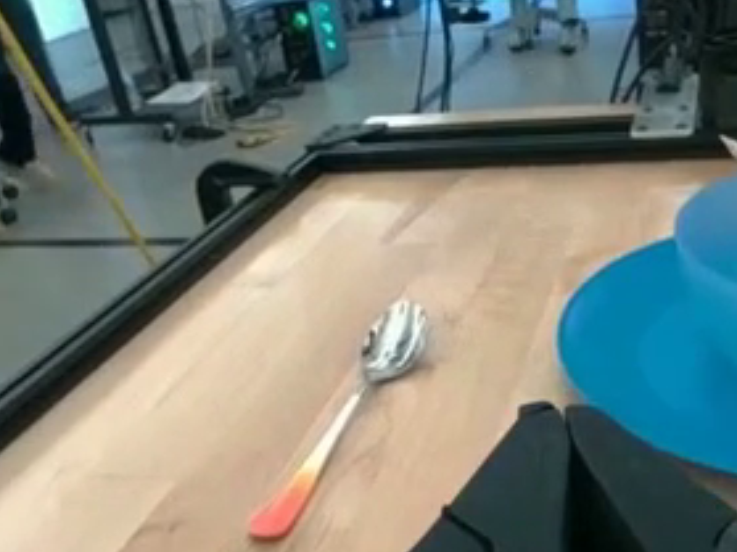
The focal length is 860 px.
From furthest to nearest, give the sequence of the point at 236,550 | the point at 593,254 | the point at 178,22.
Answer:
the point at 178,22 → the point at 593,254 → the point at 236,550

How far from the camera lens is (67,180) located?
3.994 m

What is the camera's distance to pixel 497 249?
0.580 meters

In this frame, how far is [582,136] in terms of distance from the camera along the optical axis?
0.726m

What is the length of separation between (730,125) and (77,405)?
511 millimetres

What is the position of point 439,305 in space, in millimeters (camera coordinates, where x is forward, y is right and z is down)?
(523, 45, 18)

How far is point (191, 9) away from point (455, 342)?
14.780 feet

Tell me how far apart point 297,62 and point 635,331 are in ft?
14.802

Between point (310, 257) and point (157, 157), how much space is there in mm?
3648

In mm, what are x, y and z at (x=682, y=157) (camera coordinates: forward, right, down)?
(671, 256, -97)

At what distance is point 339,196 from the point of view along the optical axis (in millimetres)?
734

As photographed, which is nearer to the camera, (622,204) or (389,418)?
(389,418)

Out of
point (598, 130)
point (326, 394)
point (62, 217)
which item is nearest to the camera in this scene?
point (326, 394)

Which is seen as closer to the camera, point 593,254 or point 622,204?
point 593,254

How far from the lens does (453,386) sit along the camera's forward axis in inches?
17.22

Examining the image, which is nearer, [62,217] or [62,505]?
[62,505]

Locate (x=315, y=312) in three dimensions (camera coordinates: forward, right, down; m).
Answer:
(0.544, -0.031, 0.023)

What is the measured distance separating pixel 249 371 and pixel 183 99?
4.096 m

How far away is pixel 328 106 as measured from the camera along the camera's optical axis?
14.391 feet

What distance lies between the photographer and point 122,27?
4.732 meters

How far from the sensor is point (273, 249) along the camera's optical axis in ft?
2.147

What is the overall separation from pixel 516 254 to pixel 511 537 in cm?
50.6

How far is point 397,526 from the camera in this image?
35.1 cm
